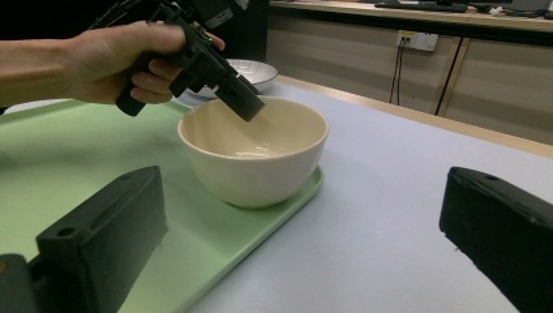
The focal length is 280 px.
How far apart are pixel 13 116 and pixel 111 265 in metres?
0.425

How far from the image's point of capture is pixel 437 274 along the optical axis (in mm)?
189

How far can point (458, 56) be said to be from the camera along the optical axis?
126.9 cm

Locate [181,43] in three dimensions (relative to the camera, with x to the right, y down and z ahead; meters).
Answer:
(-0.079, -0.095, 0.238)

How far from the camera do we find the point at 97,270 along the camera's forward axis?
57mm

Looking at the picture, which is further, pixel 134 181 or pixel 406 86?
pixel 406 86

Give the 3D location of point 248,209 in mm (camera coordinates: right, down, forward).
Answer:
(-23, 44, 234)

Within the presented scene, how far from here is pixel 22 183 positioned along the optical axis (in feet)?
0.839

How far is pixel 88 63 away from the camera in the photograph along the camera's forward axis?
242 millimetres

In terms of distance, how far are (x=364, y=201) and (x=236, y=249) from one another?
0.121 meters

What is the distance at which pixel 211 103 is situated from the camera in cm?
26.3

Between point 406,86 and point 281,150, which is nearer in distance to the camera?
point 281,150

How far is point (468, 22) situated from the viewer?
3.386 ft

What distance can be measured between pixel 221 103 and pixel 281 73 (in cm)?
173.5

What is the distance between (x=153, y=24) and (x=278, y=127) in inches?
5.57

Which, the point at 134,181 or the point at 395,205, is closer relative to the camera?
the point at 134,181

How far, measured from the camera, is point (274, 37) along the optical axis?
6.077ft

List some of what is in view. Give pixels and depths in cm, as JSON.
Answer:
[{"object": "round cream ceramic bowl", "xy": [254, 149], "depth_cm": 29.4}]
